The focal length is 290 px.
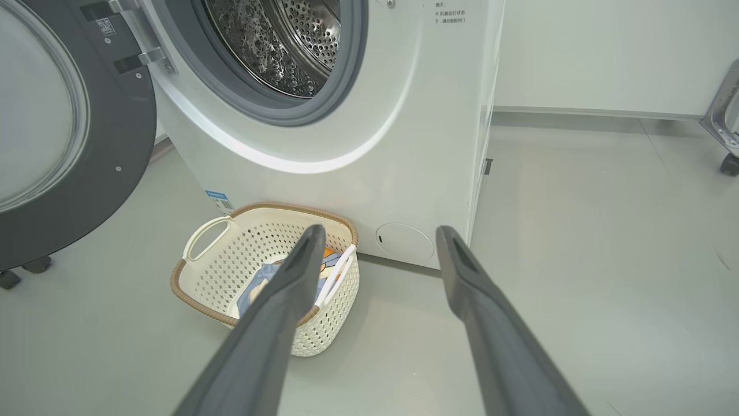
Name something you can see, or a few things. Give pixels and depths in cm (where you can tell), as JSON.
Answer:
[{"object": "washing machine door", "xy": [63, 127], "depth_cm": 36.0}, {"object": "cream basket", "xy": [219, 266], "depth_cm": 53.7}, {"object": "clothes", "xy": [260, 277]}]

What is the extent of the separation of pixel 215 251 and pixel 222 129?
221 mm

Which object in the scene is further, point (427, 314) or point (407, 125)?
point (427, 314)

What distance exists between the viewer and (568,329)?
0.440m

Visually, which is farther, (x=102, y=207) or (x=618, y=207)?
(x=618, y=207)

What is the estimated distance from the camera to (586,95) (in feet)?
2.508

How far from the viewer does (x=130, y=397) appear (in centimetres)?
46.6

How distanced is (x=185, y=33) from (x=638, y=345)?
80.8cm

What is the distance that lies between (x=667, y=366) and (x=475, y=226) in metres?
0.374

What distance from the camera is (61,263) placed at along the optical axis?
2.506ft

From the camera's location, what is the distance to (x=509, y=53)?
76.8 centimetres

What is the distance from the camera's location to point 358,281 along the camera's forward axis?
0.501 metres

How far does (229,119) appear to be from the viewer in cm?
47.9

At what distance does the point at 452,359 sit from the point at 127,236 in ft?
3.055

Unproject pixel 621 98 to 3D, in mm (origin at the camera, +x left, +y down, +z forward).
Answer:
(-683, -352, 738)

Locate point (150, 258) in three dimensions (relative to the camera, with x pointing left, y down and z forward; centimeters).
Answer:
(56.6, 7.7, 72.0)

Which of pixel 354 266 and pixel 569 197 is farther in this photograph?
pixel 569 197

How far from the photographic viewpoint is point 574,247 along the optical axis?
1.811 feet
